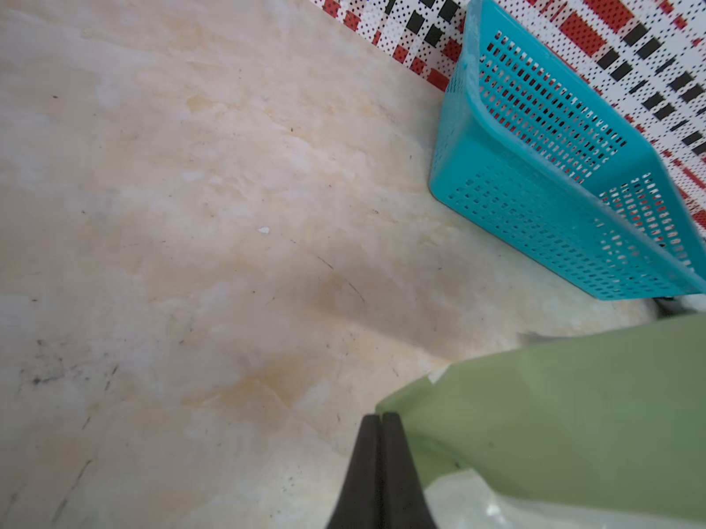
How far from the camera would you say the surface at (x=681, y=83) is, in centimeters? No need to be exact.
About 38cm from the camera.

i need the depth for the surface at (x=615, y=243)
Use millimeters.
254mm from the camera.

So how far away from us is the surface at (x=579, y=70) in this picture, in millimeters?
It's 404mm away.

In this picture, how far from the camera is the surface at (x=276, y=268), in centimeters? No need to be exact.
21cm or so.

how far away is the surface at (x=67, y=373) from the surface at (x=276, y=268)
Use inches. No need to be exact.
roughly 4in

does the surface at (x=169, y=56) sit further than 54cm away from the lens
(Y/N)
N

